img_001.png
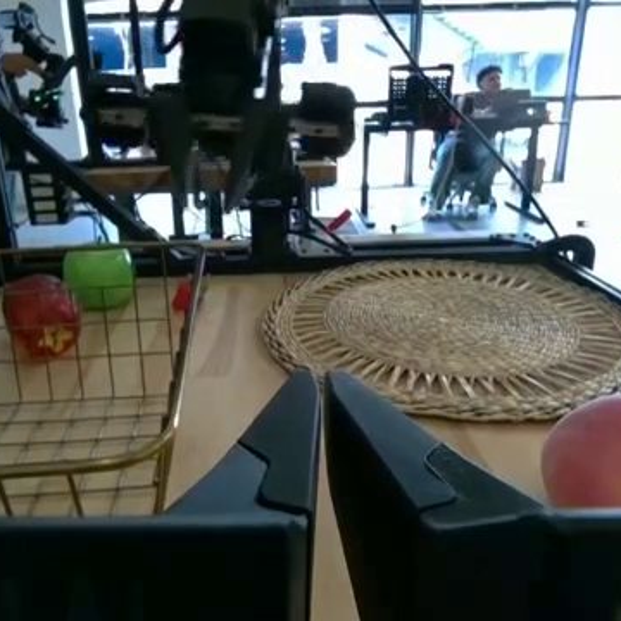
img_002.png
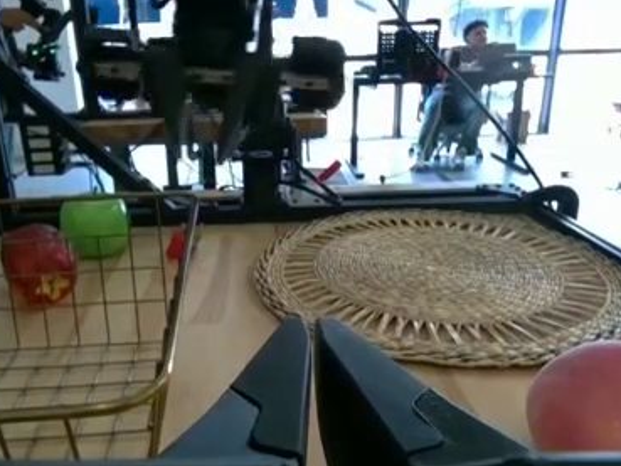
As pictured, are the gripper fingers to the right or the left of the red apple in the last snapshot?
left
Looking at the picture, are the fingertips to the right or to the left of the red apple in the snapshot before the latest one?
left
